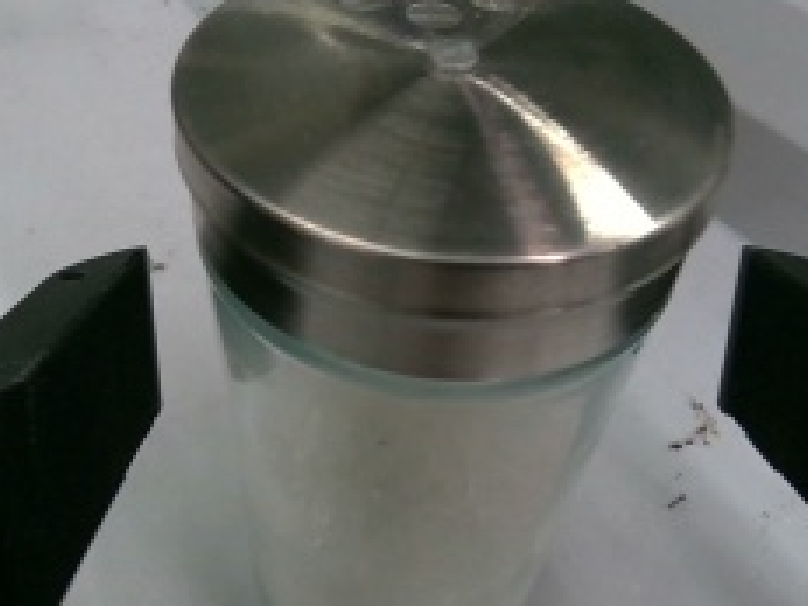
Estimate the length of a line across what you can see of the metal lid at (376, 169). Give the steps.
Real size ~ 4.3 cm
Opposite edges: (183, 169), (722, 169)
Apparent size = 722 - 183 = 539 px
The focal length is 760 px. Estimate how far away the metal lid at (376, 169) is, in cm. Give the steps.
Distance from the camera = focal length * real size / apparent size = 760 * 4.3 / 539 = 6.1 cm
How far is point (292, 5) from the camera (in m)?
0.076
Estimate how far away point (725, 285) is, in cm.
19.0
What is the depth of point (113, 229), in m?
0.196
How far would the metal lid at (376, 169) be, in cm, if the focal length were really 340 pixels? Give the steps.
Distance from the camera = focal length * real size / apparent size = 340 * 4.3 / 539 = 2.7 cm
